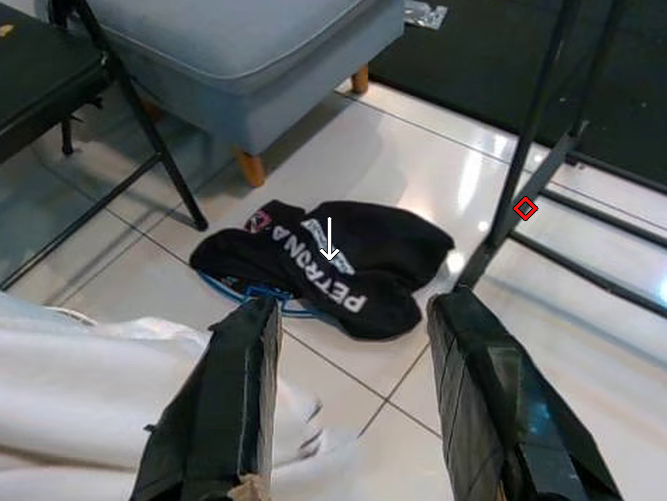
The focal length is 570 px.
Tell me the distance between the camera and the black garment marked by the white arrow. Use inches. 36.2 inches, roughly.
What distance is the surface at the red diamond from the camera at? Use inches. Looks like 33.4 inches.
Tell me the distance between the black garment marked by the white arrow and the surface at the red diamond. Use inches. My estimate is 12.1 inches.
